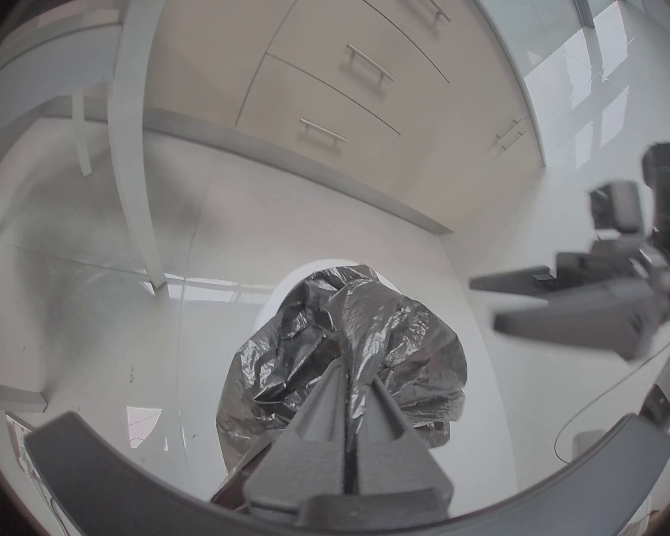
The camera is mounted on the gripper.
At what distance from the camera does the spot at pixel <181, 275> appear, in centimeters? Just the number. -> 35.1
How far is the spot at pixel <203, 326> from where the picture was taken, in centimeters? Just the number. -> 33.6
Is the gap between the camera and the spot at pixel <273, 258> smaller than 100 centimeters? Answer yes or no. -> Yes.
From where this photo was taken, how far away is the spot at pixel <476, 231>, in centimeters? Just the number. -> 102.0
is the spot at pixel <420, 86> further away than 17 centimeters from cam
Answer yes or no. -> Yes.
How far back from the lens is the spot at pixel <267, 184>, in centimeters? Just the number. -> 60.4
